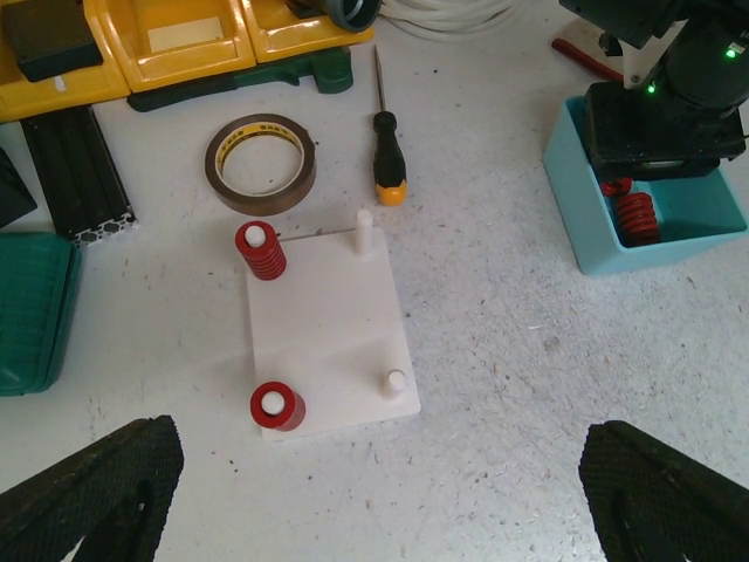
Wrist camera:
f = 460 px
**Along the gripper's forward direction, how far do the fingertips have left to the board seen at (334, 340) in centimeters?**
Around 23.5 cm

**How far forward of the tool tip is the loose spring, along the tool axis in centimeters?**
Around 30.9 cm

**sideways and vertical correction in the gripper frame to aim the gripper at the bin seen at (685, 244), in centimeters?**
Right by 22.3 cm, down by 4.5 cm

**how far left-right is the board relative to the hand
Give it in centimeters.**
Left by 4.1 cm

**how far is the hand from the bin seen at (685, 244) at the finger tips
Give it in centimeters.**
Around 33.8 cm

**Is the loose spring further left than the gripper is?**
No

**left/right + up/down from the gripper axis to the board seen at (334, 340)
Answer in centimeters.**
Left by 4.1 cm, down by 12.2 cm

